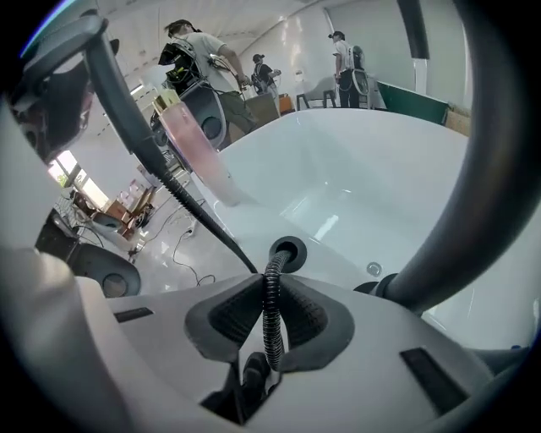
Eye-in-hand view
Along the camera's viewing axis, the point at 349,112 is 44 cm out.
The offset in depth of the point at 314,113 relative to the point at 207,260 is -32 cm.
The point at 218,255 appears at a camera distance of 89 cm.
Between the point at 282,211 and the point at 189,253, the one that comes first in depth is the point at 282,211.
